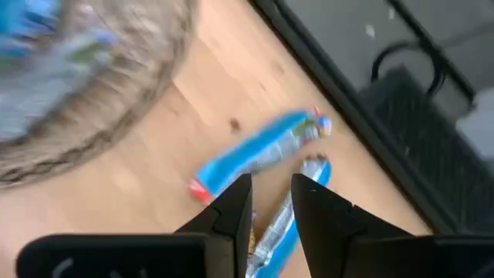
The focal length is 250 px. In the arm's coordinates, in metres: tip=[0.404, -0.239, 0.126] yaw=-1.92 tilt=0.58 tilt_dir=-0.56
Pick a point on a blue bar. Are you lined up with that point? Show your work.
Blue bar: at (258, 157)
Spot straight below the gripper: (242, 187)
Gap right in the image ≈ 0.012 m
Gap up in the image ≈ 0.023 m
Image right, in the arm's axes = (cos(yaw), sin(yaw)) = (cos(-1.92), sin(-1.92)) = (-0.342, -0.940)
Image up, in the arm's axes = (-sin(yaw), cos(yaw)) = (0.940, -0.342)
Move = gap right × image right + gap up × image up = 0.012 × (-0.342, -0.940) + 0.023 × (0.940, -0.342) = (0.018, -0.019) m
New position = tip + move = (0.404, -0.239) + (0.018, -0.019) = (0.422, -0.258) m
Length of the move = √(0.018² + (-0.019)²) = 0.026 m
Lined up (within 0.02 m)? 0.026 ≥ 0.02, so no
